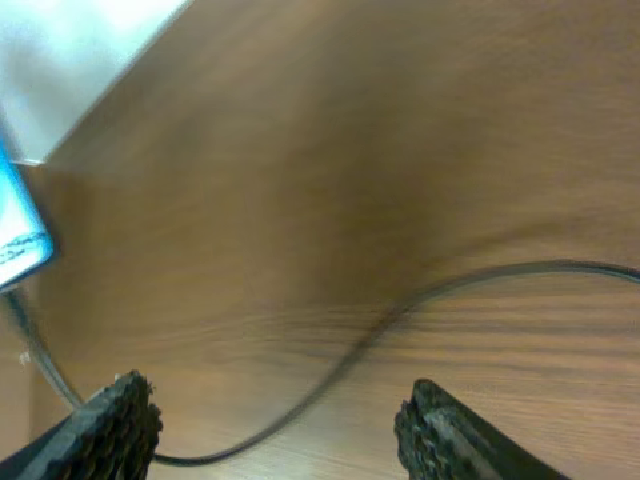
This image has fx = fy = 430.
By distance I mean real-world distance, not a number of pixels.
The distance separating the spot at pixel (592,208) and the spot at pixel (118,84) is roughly 69.8 cm.
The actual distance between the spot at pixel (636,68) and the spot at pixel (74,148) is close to 89.9 cm.
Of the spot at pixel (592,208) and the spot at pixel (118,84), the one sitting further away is the spot at pixel (118,84).
